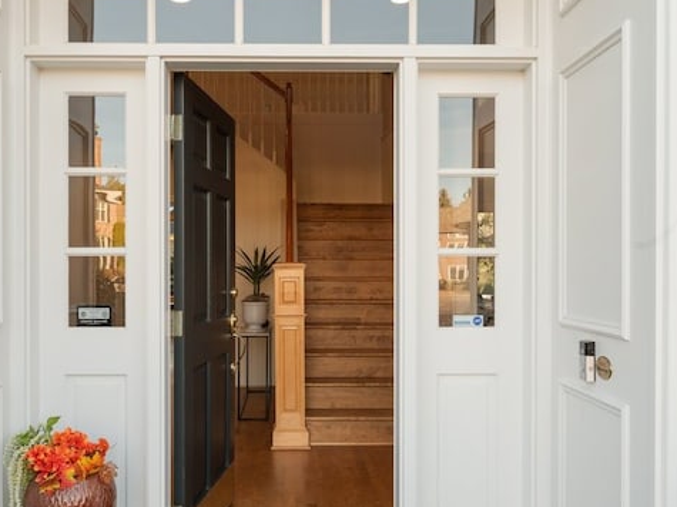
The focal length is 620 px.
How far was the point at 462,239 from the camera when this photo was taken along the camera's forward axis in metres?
2.64

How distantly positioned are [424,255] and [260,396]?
424 centimetres

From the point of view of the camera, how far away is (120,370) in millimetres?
2490

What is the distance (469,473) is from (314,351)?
113 inches

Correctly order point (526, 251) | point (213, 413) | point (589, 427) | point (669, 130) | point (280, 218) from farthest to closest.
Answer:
point (280, 218) → point (213, 413) → point (526, 251) → point (589, 427) → point (669, 130)

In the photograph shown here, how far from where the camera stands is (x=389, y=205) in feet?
22.2

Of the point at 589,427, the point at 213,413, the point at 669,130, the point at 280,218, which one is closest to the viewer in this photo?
the point at 669,130

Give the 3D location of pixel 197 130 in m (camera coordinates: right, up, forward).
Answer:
(-0.67, 0.58, 2.92)

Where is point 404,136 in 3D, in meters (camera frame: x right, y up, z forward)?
(0.26, 0.47, 2.55)

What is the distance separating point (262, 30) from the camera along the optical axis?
253 centimetres

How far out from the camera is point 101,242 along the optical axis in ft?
8.25

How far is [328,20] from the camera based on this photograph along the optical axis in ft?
8.34

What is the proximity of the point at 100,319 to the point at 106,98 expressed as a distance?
0.92 meters

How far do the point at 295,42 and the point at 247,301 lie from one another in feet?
12.5

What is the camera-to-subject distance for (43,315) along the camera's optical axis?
247 centimetres

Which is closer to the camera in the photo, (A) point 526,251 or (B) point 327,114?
(A) point 526,251

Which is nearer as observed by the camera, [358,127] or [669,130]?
[669,130]

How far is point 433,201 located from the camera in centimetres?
263

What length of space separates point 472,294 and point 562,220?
1.54ft

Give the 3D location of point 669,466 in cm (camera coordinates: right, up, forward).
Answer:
(88, -57, 170)

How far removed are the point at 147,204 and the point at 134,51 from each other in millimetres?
604

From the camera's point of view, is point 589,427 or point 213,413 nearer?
point 589,427

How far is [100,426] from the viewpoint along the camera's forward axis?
248 cm
